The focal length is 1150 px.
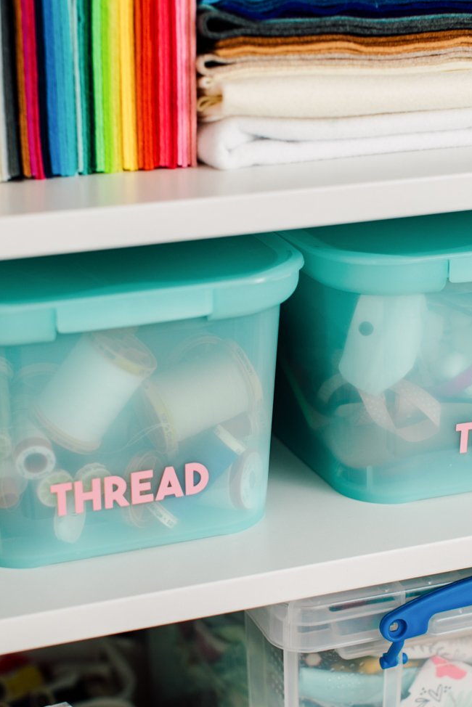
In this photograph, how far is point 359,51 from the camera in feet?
2.43

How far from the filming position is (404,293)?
774mm

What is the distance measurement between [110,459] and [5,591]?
10 centimetres

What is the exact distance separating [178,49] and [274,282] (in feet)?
0.51

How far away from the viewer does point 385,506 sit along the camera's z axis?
83cm

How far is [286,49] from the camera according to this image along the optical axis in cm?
72

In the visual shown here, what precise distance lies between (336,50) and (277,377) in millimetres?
290

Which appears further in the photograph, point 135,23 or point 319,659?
point 319,659

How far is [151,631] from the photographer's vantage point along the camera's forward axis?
113 cm

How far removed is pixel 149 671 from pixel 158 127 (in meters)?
0.65

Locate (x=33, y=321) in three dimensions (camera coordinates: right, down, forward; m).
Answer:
(-0.12, -0.02, 0.69)

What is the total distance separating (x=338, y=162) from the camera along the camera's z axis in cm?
75

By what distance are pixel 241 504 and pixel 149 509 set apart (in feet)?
0.22

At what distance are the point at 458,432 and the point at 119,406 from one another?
0.82 feet

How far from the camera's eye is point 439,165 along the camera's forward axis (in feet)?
2.40

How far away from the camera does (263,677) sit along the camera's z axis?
0.86 metres

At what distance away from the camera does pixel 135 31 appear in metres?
0.69

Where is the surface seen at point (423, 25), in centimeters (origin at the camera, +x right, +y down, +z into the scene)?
(12, -21, 76)

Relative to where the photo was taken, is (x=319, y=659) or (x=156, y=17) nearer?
(x=156, y=17)

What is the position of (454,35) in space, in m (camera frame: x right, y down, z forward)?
(0.14, -0.21, 0.76)
